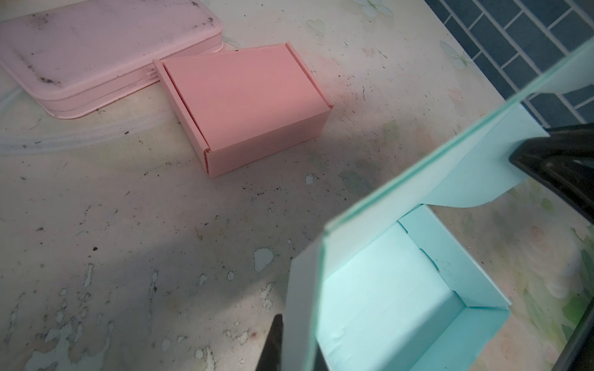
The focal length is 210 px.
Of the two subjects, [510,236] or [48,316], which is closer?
[48,316]

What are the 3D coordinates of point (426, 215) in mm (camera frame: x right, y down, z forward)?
(137, 12, 208)

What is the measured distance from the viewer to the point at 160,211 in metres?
0.191

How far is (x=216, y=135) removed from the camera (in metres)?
0.185

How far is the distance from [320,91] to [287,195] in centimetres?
12.1

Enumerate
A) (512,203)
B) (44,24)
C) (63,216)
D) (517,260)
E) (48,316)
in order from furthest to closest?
(512,203) > (517,260) > (44,24) > (63,216) > (48,316)

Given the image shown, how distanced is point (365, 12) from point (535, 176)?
46.7cm

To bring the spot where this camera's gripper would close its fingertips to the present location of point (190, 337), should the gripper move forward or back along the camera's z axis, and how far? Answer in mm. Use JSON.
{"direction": "forward", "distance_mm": 71}

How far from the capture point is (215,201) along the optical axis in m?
0.207

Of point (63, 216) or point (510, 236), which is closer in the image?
point (63, 216)

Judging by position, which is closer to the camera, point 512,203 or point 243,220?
point 243,220

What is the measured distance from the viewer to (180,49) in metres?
0.230

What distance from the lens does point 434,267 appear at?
0.760ft

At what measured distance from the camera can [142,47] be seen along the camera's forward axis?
0.211m

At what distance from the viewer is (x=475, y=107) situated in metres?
0.418

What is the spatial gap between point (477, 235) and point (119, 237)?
16.68 inches

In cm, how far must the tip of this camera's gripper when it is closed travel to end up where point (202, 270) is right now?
11.6

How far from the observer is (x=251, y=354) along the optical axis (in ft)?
0.562

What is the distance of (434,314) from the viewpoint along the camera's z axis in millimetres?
216

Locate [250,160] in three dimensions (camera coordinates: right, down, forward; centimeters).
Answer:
(-4.2, -4.2, 22.9)

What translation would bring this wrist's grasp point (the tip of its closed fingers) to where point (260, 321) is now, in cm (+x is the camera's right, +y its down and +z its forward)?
(-2.4, 4.5, 8.7)

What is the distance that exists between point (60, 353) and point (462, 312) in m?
0.351

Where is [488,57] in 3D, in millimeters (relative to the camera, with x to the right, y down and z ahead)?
(496, -338, 519)

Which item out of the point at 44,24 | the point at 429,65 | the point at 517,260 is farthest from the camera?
the point at 429,65

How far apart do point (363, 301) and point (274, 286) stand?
0.290 ft

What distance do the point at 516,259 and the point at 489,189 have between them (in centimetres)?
23.4

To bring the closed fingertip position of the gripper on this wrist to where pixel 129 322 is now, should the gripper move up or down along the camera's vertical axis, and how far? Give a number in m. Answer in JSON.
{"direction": "down", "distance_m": 0.034}
